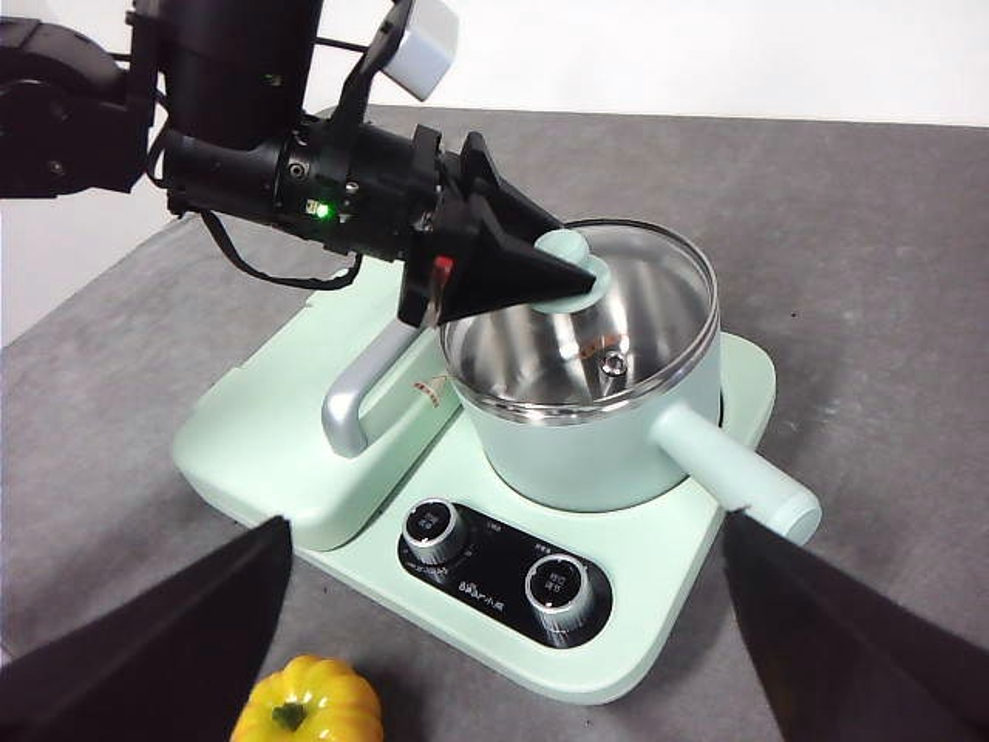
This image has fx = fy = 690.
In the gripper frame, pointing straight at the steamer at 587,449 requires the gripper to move down.
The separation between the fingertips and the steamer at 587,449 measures 9.3in.
